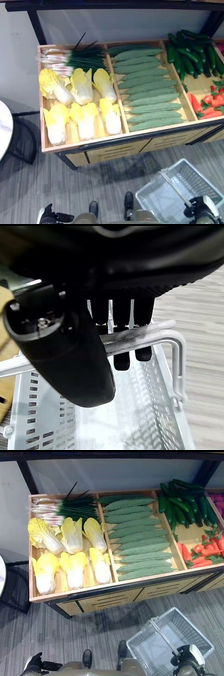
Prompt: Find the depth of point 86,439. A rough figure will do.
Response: 33 cm

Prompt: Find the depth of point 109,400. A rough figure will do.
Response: 10 cm

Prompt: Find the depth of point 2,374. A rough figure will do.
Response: 13 cm

